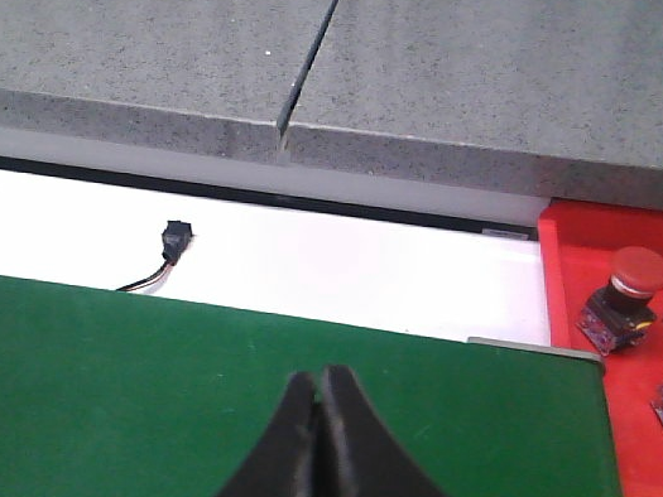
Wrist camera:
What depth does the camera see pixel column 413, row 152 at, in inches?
Approximately 19.0 inches.
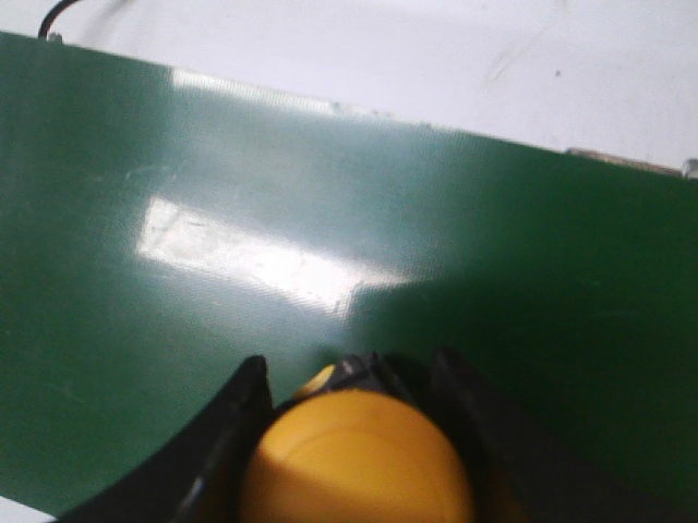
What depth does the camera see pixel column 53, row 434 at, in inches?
Approximately 6.7 inches.
